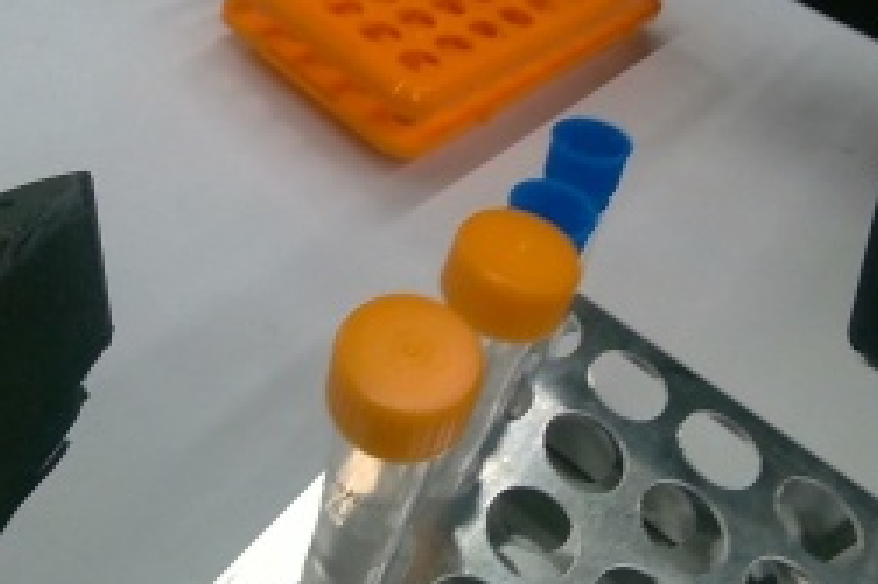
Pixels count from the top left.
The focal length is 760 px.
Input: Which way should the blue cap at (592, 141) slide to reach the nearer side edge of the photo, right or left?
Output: right
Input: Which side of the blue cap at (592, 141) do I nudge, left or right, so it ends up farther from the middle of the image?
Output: left
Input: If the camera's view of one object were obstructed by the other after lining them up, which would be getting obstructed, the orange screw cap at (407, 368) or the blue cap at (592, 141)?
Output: the blue cap
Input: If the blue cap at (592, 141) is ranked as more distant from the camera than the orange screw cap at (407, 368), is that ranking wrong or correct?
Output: correct
